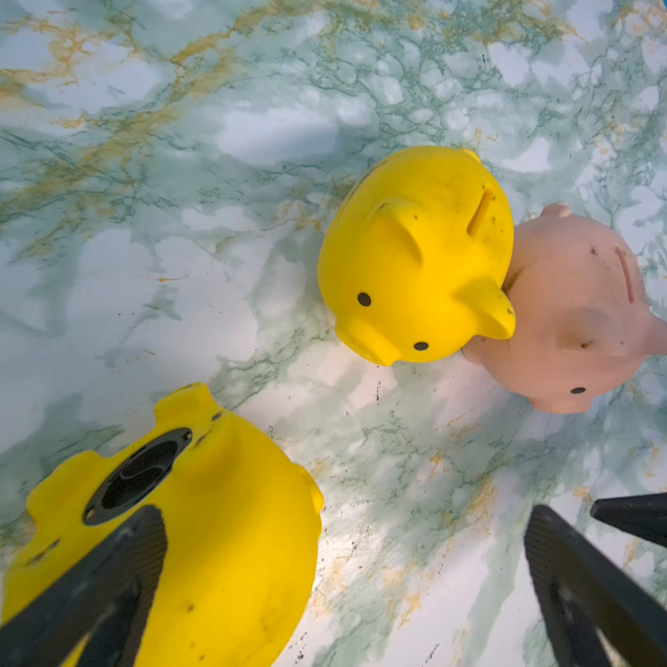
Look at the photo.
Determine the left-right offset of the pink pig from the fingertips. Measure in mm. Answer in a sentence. With respect to the gripper tips, the lateral displacement of the pink pig is 130 millimetres right.
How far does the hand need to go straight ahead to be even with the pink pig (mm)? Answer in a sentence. Moving straight along its axis, the tool tip reaches the level of the pink pig after 114 millimetres.
